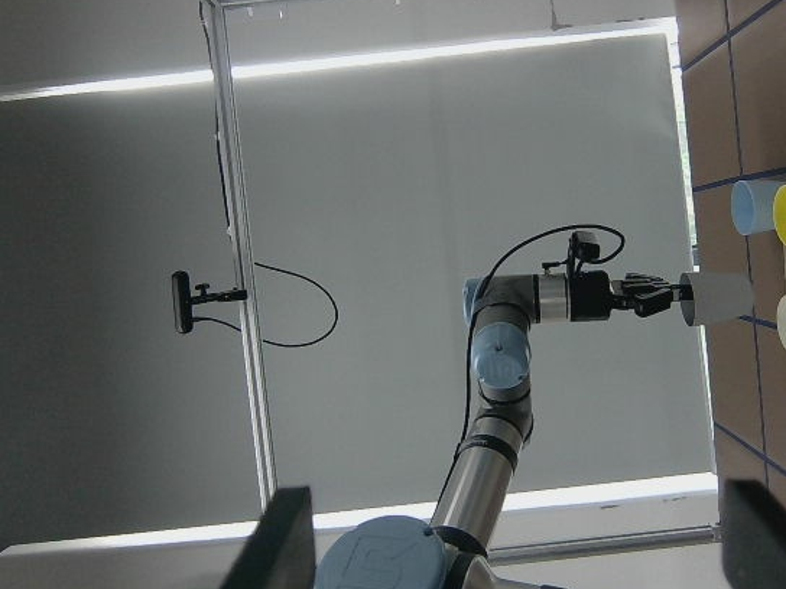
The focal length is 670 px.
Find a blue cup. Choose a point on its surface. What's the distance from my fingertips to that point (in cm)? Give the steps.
Where the fingertips would meet: pixel (514, 498), depth ≈ 16.0 cm
Blue cup: pixel (753, 195), depth ≈ 90.9 cm
Forward = object depth - fingertip depth = 90.9 - 16.0 = 74.9 cm
Right of the fingertips ≈ 37.8 cm
Down from the fingertips ≈ -14.1 cm
Straight-line distance = √(forward² + right² + down²) = √(74.9² + 37.8² + (-14.1)²) = 85.1 cm
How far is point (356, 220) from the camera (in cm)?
213.6
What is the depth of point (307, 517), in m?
0.142
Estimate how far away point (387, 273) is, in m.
2.143
